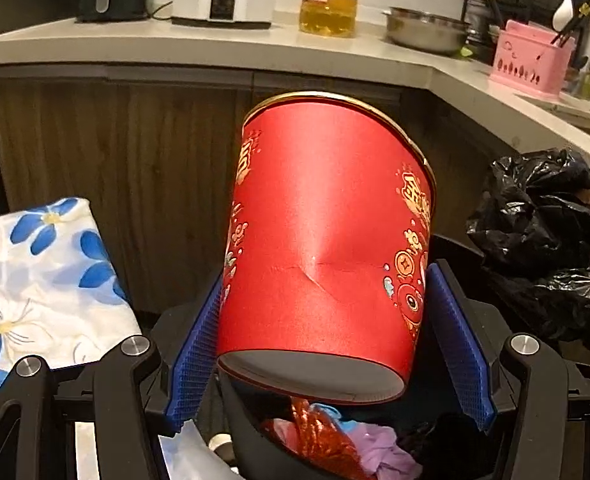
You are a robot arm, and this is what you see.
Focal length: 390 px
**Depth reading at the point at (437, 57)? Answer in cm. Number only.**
86.8

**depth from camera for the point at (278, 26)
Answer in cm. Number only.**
96.2

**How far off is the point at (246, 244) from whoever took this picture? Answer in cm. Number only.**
10.0

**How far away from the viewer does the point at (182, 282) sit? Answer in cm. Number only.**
93.4

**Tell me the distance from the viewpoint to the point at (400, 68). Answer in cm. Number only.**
65.8

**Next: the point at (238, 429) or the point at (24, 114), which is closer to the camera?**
point at (238, 429)

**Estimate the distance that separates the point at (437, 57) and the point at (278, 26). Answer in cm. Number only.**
44.8

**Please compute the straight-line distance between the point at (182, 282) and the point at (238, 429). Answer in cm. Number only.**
79.0

